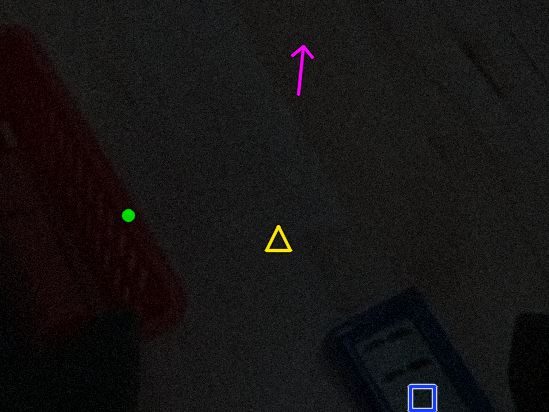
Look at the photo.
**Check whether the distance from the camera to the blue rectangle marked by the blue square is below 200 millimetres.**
No

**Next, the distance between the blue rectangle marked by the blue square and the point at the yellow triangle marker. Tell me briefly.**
That's roughly 75 millimetres.

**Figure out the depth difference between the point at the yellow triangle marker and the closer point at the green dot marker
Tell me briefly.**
63 millimetres.

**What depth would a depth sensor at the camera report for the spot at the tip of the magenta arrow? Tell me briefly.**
The depth is 330 millimetres.

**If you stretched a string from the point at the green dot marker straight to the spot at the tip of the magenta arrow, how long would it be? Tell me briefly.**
Close to 132 millimetres.

